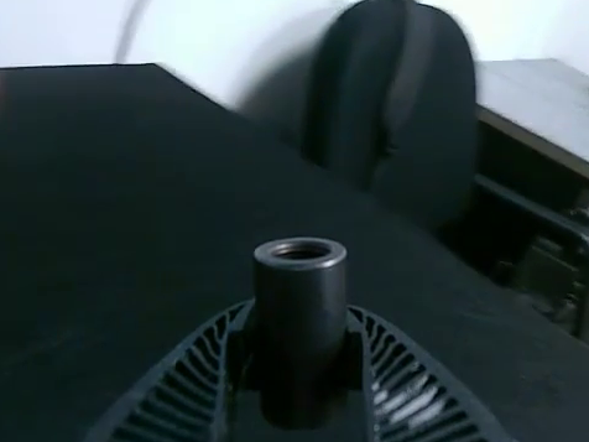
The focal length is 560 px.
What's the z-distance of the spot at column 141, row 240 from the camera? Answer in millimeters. 329
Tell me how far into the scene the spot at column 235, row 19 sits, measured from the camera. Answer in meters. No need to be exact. 0.68
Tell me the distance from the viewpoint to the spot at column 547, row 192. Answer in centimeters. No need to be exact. 104
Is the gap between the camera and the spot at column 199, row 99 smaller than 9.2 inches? No.
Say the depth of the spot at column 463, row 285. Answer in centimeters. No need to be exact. 39
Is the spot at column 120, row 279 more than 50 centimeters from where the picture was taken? No.
